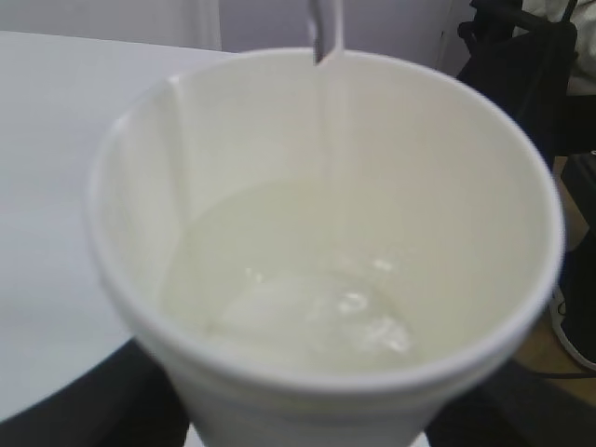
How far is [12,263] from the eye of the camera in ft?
1.008

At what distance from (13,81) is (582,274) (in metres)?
1.165

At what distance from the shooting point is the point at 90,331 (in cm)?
27.1

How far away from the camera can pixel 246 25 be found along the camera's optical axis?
57.39 inches

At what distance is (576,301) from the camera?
109.0cm

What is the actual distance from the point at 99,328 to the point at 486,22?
1.128 m

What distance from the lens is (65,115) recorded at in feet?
1.514

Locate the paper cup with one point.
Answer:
[280, 401]

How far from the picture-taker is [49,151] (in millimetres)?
411

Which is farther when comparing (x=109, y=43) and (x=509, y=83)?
(x=509, y=83)

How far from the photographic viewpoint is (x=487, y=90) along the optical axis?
107.9 centimetres

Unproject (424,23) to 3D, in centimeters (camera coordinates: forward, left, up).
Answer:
(163.7, -44.7, 65.5)

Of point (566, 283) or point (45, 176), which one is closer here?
point (45, 176)

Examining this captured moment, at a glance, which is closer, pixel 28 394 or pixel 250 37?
pixel 28 394

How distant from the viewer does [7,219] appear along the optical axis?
13.36 inches

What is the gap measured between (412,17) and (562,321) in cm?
108.6

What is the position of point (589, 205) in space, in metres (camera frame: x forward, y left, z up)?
(0.377, -0.237, 0.002)

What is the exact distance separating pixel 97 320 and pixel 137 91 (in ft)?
1.029
